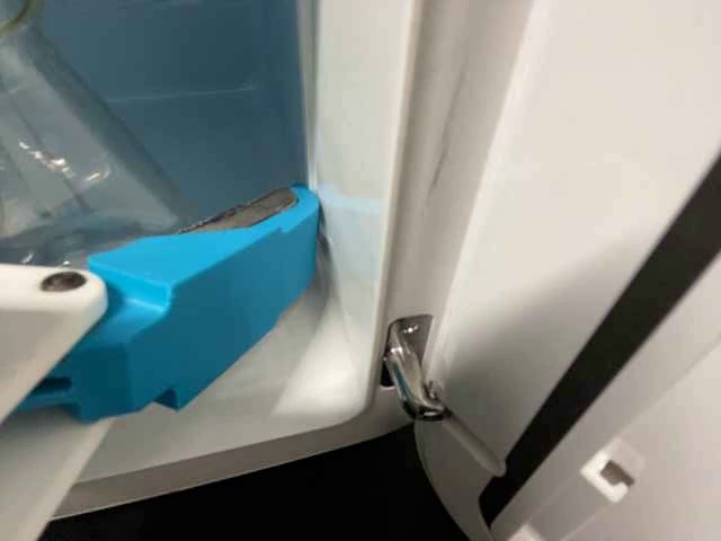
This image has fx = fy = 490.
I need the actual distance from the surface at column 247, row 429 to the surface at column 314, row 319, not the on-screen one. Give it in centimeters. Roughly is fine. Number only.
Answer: 3
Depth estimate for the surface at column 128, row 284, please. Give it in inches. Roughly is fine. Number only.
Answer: 3
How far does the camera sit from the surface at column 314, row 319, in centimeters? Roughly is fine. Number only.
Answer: 14
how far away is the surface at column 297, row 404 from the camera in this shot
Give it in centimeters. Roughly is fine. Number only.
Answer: 13
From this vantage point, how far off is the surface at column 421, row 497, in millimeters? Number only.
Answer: 137
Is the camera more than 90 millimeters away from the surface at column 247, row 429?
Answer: yes
